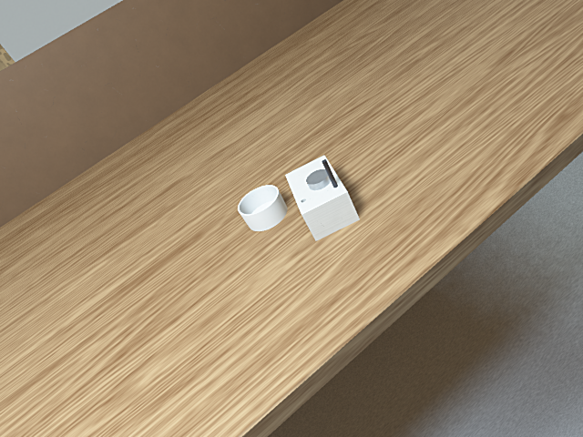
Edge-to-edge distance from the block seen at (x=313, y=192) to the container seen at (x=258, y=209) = 2.0 centimeters
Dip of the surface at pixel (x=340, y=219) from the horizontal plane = 90°
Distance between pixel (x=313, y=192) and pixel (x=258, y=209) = 14.1 centimeters
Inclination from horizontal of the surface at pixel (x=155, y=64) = 90°
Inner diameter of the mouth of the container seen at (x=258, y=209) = 6.4 centimeters
